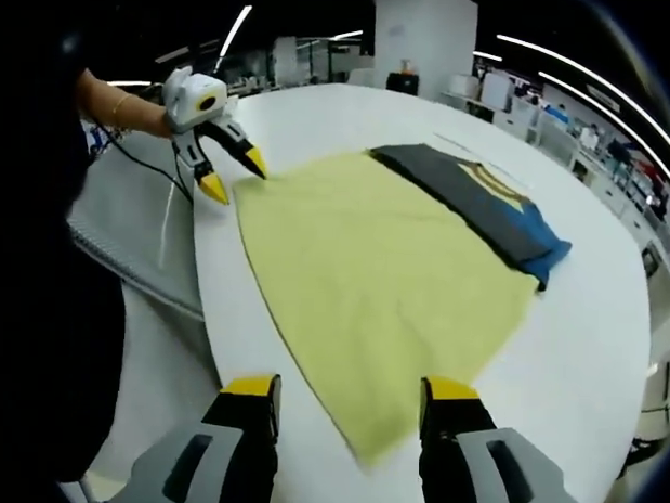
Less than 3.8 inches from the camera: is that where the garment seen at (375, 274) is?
No
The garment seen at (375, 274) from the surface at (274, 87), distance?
The garment seen at (375, 274) and the surface at (274, 87) are 222.0 inches apart.
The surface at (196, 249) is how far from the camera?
Looking through the camera, the surface at (196, 249) is about 9.2 inches away.
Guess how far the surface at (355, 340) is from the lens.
The depth at the surface at (355, 340) is 6.2 inches.
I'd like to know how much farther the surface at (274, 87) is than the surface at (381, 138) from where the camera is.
Seen from the camera, the surface at (274, 87) lies further off than the surface at (381, 138) by about 144.3 inches.
